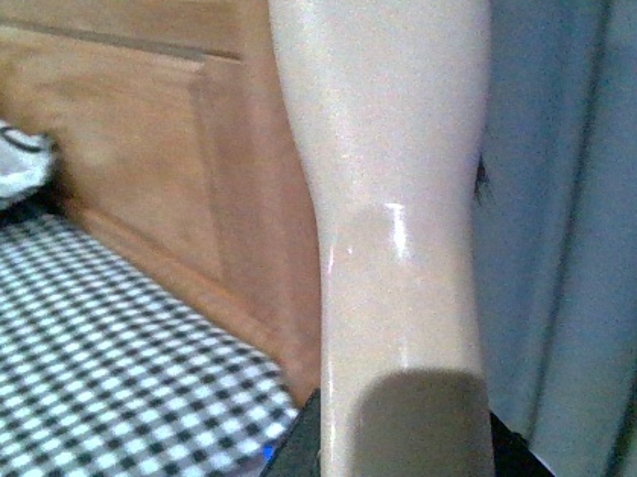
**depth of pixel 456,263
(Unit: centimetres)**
8 cm

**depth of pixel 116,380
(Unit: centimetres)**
51 cm

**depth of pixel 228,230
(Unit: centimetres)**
51 cm

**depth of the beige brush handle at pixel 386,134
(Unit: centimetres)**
9 cm

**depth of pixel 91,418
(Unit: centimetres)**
47 cm

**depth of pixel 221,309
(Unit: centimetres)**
57 cm

